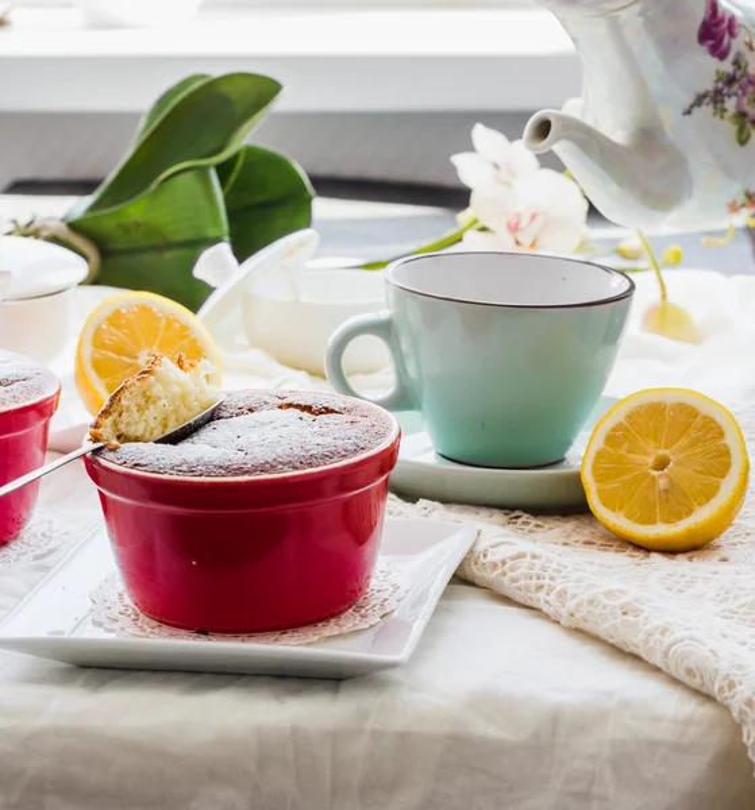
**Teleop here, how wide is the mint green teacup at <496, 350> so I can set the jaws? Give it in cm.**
8.2 cm

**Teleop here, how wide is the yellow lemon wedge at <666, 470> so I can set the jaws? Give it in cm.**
6.1 cm

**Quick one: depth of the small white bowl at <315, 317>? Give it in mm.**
905 mm

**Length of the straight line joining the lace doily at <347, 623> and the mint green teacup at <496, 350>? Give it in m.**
0.144 m

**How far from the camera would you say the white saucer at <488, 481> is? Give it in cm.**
70.6 cm

